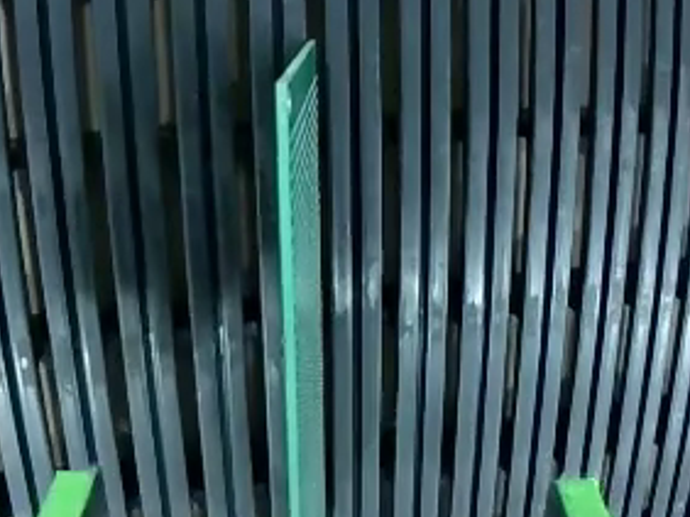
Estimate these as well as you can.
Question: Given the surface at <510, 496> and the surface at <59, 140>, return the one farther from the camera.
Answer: surface at <510, 496>

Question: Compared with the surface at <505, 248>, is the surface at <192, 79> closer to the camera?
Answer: yes

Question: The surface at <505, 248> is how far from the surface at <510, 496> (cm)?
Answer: 7.0

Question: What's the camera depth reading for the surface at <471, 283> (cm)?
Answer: 20.3

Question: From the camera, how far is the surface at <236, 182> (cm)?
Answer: 18.4

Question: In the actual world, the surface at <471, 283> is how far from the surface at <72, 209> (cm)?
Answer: 9.2

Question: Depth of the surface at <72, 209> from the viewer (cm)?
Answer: 17.7

